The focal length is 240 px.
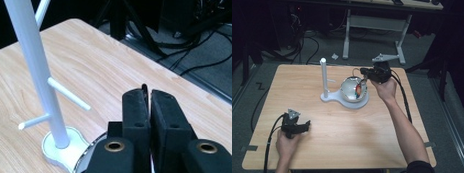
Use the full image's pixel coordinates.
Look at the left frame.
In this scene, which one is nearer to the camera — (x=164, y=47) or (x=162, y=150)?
(x=162, y=150)

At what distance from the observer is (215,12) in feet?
5.509

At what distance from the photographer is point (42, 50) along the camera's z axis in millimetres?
237

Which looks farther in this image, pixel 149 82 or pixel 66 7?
pixel 66 7

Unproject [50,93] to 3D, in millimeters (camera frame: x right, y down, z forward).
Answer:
(-72, 8, 267)

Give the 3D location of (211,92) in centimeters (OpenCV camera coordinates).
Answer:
(53.0, 3.4, 129.9)

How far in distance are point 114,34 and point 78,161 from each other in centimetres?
147.8

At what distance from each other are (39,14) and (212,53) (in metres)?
1.496

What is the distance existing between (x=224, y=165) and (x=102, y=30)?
5.803 ft

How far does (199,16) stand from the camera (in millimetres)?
1603

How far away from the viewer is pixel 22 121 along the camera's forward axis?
0.394 m

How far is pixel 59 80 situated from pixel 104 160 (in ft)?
1.354

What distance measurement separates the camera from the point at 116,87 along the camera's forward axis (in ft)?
1.452

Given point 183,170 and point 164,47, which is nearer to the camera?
point 183,170

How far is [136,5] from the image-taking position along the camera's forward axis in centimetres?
159.7

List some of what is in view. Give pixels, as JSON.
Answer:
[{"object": "thin dark wire", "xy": [144, 91]}]

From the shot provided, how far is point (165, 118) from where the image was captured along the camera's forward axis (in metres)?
0.082

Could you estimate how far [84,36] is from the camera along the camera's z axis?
571 mm
